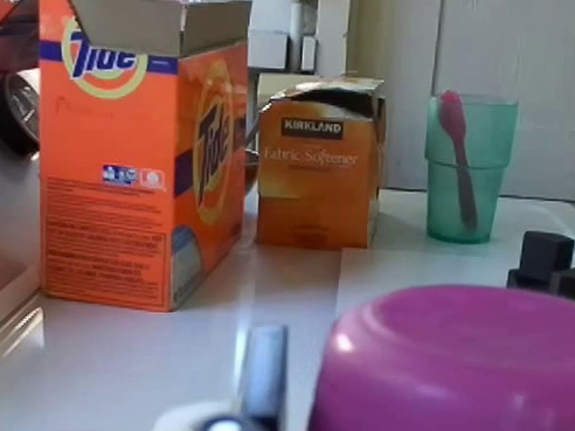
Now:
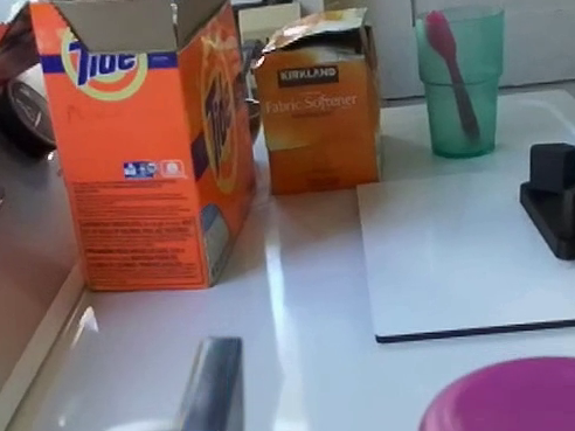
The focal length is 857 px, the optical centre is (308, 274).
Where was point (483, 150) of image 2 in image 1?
[478, 239]
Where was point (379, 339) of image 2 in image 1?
hidden
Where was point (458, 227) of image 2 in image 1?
hidden
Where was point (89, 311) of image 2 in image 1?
[37, 312]
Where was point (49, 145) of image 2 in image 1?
[35, 143]
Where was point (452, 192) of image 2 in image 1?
[440, 269]
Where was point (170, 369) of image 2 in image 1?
[105, 379]
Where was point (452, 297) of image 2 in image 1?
hidden
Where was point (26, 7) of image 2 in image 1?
out of view
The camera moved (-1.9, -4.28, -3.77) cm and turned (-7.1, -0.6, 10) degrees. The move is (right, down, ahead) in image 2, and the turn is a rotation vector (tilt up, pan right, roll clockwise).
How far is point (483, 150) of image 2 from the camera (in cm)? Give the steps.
Same point in image 1: (478, 239)
Lens distortion: small
Corrected for the turn = (478, 239) rotated by (7.1, 0.6, -10) degrees = (472, 101)
Parallax in y = 101 − 150 = -49 px
Pixels from centre = 101 − 274 = -173 px
Depth = (focal length × move down − pixels from centre × move ahead) ÷ parallax = (857 × (-4.28) − (-173) × (-3.77)) ÷ (-49) = (-3667.96 − 652.21) ÷ (-49) = -4320.17 ÷ (-49) = 88.2 cm
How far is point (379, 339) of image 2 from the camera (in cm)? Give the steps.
Same point in image 1: hidden, so can't triangulate
Estimated depth ≈ 55.2 cm
